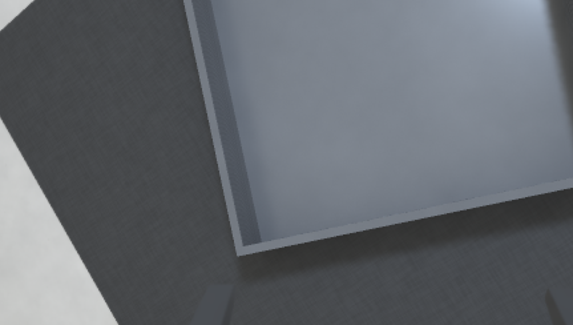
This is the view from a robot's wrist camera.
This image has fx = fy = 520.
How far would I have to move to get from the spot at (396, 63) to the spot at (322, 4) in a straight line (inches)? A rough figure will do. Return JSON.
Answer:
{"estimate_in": 3}
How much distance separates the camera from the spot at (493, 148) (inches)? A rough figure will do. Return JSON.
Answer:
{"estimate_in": 13}
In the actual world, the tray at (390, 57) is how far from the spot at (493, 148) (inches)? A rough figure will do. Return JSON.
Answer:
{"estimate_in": 4}
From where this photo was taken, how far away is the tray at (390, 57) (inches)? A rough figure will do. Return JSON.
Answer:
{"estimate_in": 14}
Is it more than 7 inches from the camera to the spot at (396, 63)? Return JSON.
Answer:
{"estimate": true}
